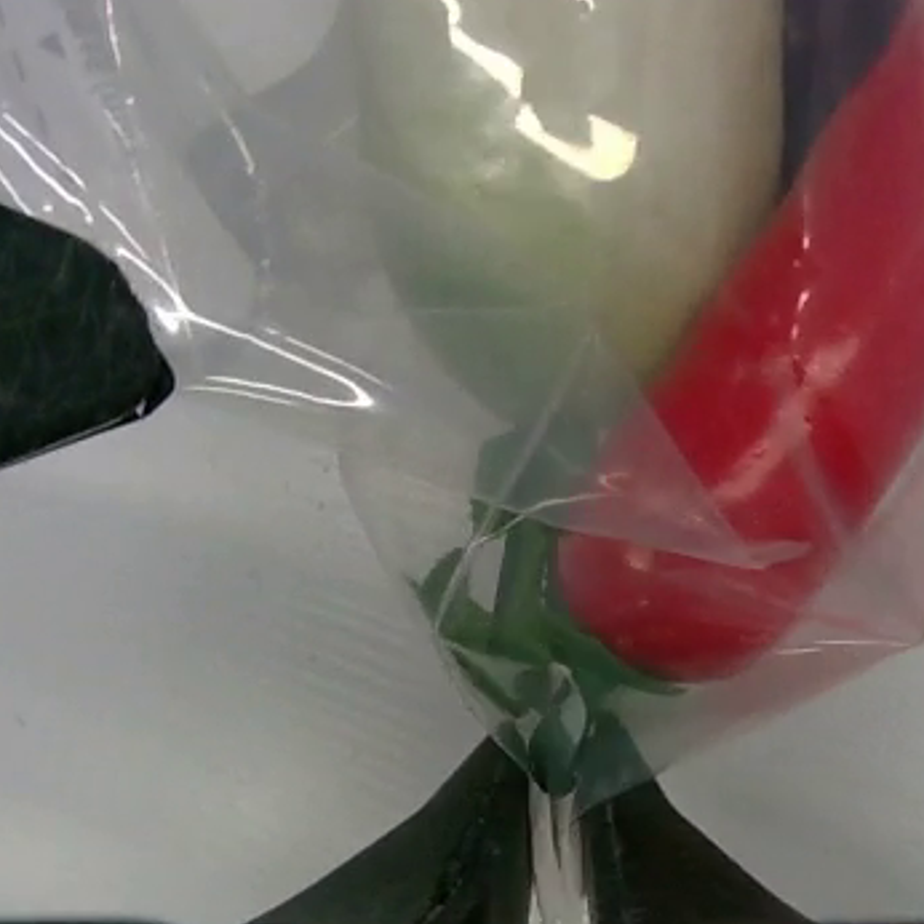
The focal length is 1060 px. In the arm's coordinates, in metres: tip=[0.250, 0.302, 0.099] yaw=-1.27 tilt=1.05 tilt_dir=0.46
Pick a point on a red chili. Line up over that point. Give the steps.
Red chili: at (799, 393)
Going straight down, the gripper lands at: (666, 752)
Gap right in the picture ≈ 0.037 m
Gap up in the picture ≈ 0.041 m
Picture right, in the arm's axes = (cos(yaw), sin(yaw)) = (cos(-1.27), sin(-1.27)) = (0.296, -0.955)
Picture up, in the arm's axes = (-sin(yaw), cos(yaw)) = (0.955, 0.296)
Move = gap right * picture right + gap up * picture up = 0.037 * (0.296, -0.955) + 0.041 * (0.955, 0.296) = (0.050, -0.023) m
Goal = tip + move = (0.250, 0.302) + (0.050, -0.023) = (0.300, 0.279) m
Length of the move = sqrt(0.050^2 + (-0.023)^2) = 0.055 m
Lined up already (within 0.02 m)? 0.055 >= 0.02, so no
